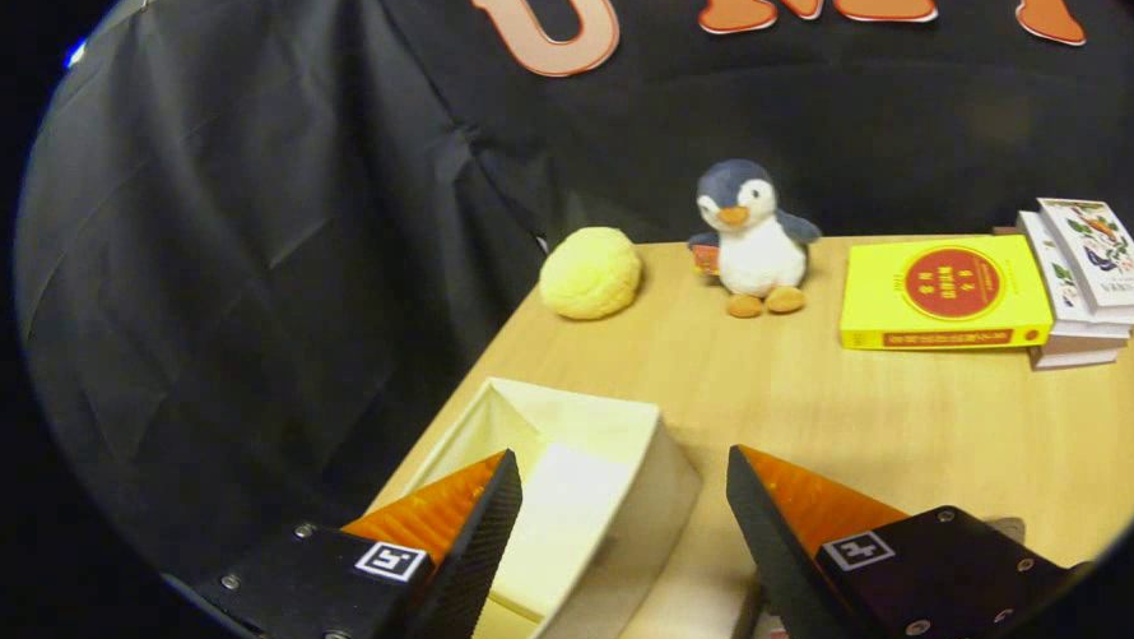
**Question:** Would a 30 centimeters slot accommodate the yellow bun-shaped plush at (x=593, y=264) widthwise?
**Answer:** Yes

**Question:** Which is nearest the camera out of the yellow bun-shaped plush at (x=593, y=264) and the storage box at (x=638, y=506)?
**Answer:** That's the storage box.

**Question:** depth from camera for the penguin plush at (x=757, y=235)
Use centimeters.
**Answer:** Somewhere near 48.8 centimeters.

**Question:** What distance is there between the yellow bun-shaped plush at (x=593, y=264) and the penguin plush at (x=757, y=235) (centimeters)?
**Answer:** Just about 23.3 centimeters.

